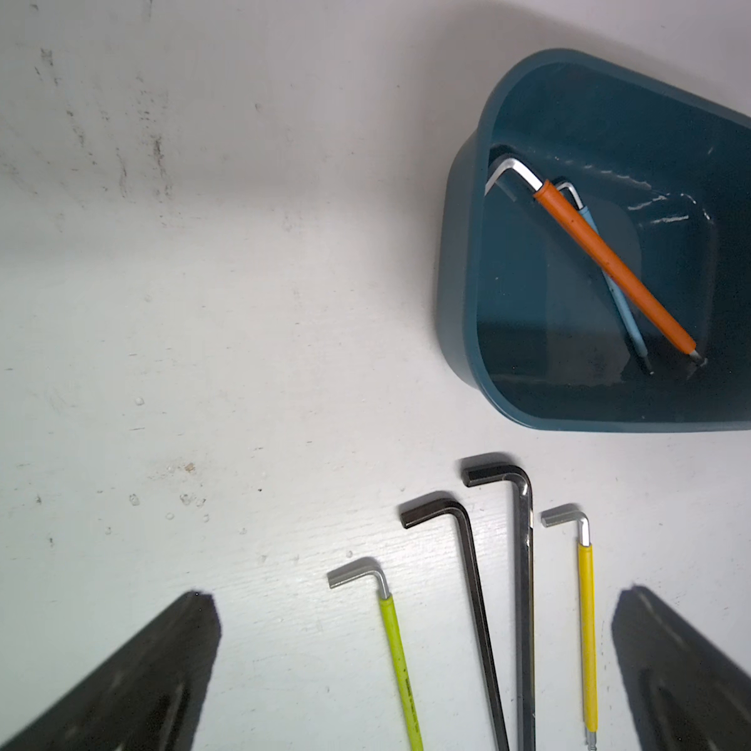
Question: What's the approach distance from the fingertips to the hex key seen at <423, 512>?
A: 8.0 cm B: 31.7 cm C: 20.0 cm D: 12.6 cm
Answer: D

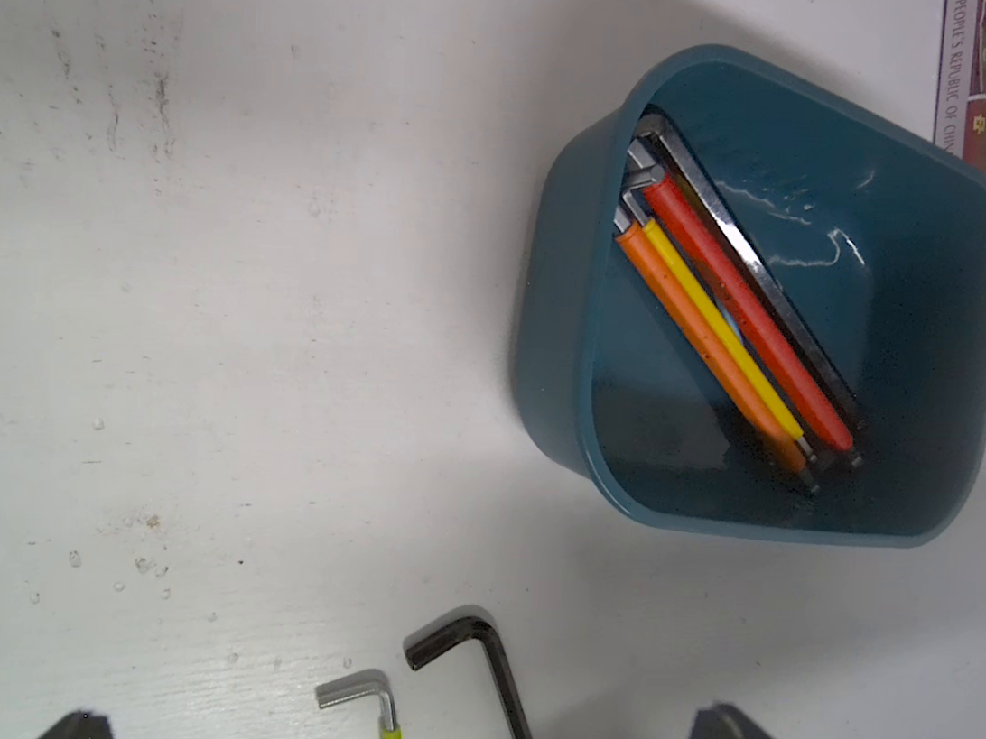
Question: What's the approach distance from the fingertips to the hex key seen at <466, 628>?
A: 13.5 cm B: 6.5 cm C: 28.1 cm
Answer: A

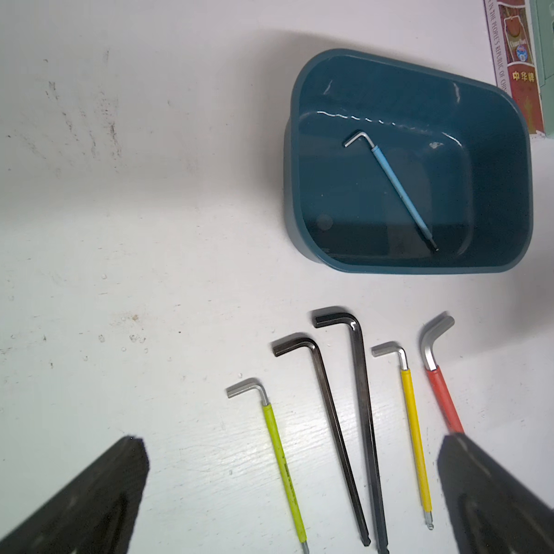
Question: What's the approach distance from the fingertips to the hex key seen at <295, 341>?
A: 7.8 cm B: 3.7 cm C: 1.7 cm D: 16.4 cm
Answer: D

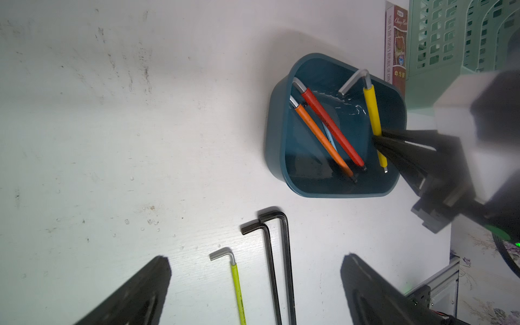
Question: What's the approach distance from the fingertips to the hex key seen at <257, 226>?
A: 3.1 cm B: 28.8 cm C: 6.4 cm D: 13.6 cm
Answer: D

